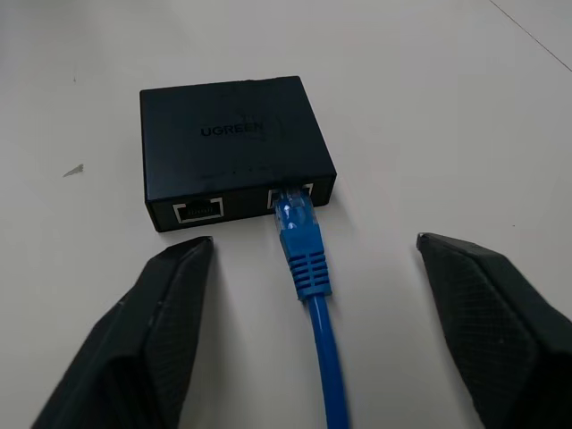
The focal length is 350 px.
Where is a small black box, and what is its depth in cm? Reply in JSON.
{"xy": [227, 143], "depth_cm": 11.0}
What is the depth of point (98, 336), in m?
0.060
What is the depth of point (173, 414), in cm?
6.7
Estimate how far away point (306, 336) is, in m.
0.100
